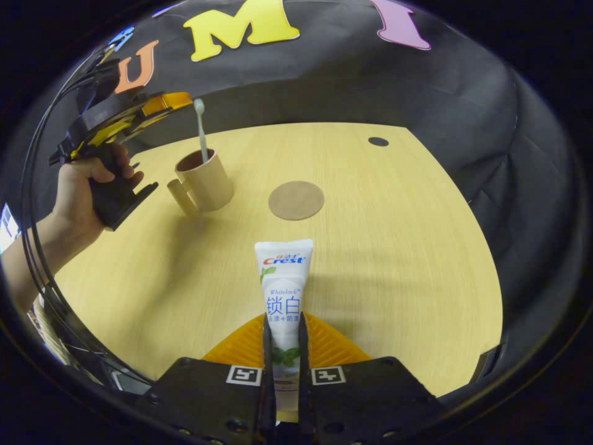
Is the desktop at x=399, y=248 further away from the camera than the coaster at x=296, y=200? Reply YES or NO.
NO
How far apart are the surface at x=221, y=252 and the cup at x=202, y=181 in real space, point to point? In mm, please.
It's about 134 millimeters.
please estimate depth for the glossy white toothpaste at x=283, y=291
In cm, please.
I'd say 13.5 centimeters.
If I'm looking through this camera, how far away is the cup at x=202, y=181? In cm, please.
29.1 centimeters.
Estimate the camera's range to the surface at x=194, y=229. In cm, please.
Roughly 32.5 centimeters.
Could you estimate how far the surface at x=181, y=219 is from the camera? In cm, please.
Somewhere near 34.4 centimeters.
